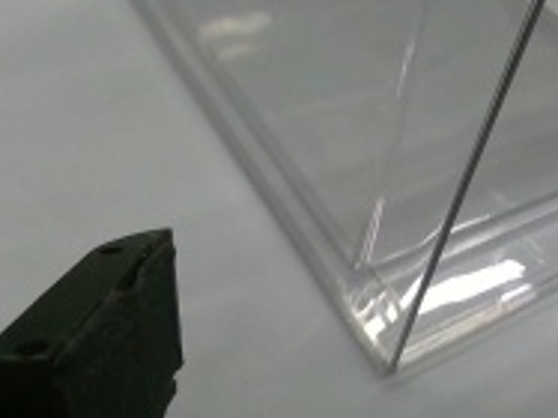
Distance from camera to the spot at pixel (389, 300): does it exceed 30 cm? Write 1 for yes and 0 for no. 0
